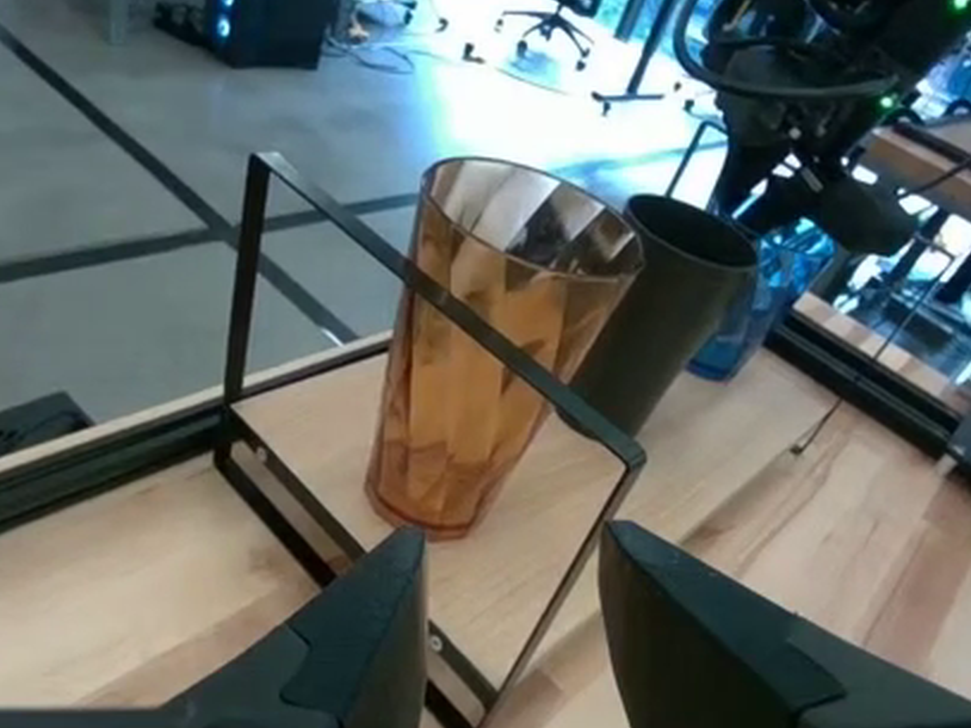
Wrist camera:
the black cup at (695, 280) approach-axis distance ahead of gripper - 0.295 m
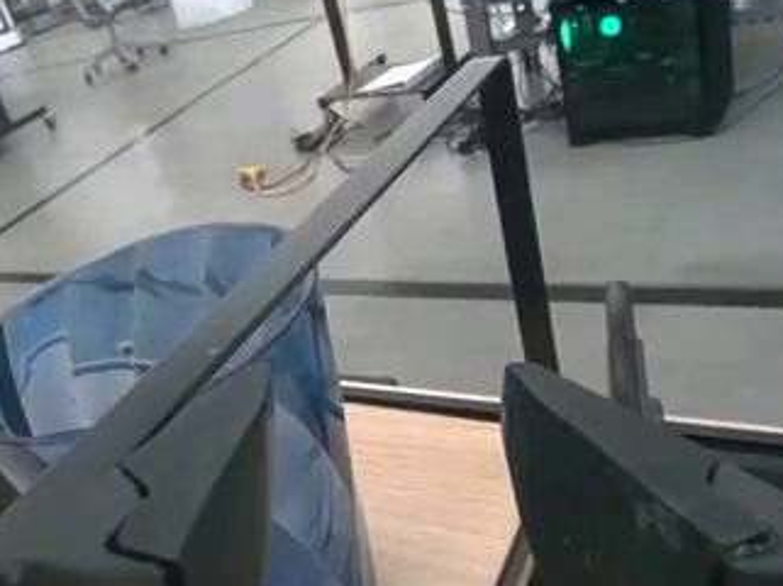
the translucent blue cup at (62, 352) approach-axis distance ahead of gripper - 0.097 m
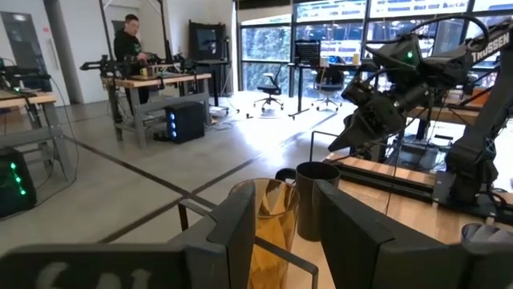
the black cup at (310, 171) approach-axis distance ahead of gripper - 0.341 m
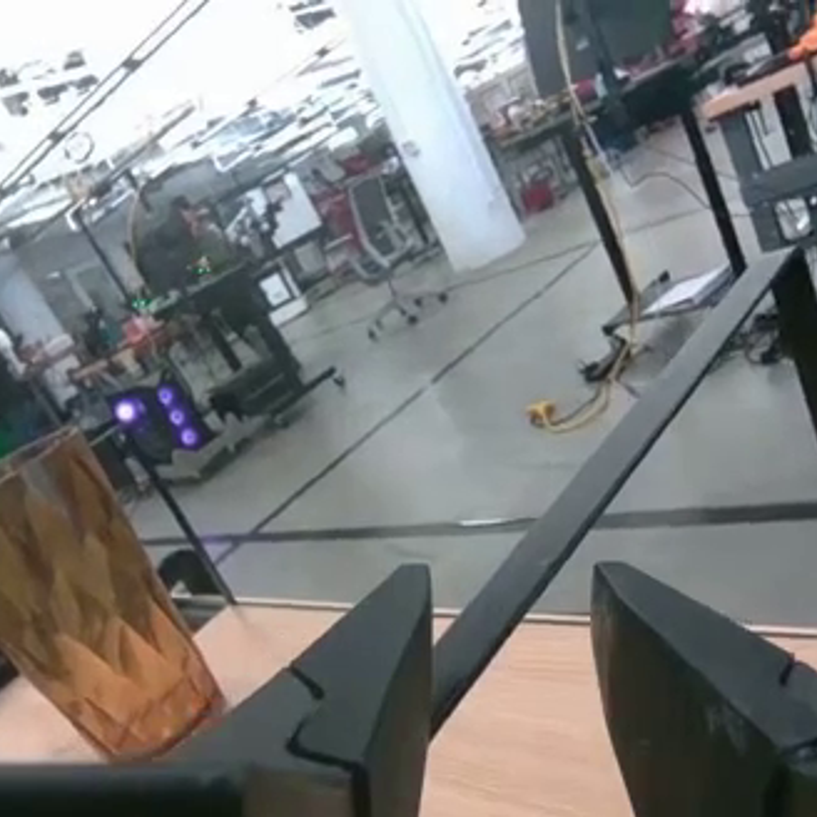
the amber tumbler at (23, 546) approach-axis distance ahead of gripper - 0.252 m
